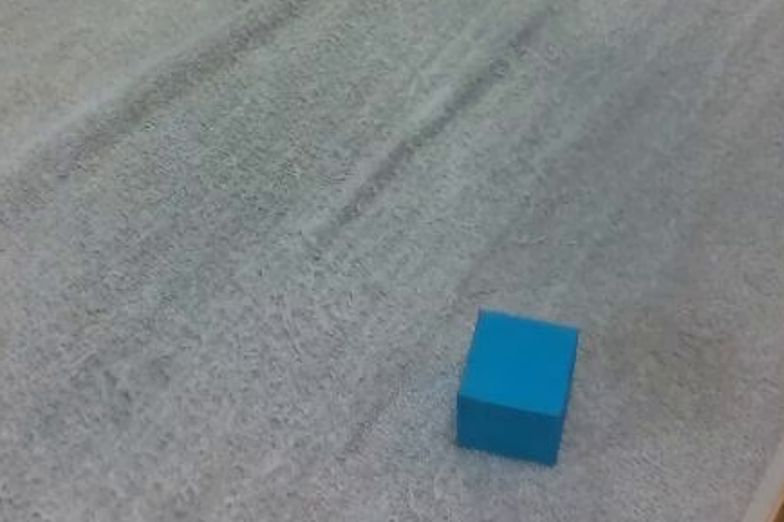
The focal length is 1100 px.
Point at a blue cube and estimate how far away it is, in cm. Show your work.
Location: (517, 385)
Endpoints: (502, 455), (528, 319)
Apparent size = sqrt((528 - 502)^2 + (455 - 319)^2) = 138 px
Actual size: about 4.0 cm
Distance from the camera = focal length * actual size / apparent size = 1100 * 4.0 / 138 = 31.9 cm
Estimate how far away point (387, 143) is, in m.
0.397
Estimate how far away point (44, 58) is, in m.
0.392
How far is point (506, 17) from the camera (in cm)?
44.3
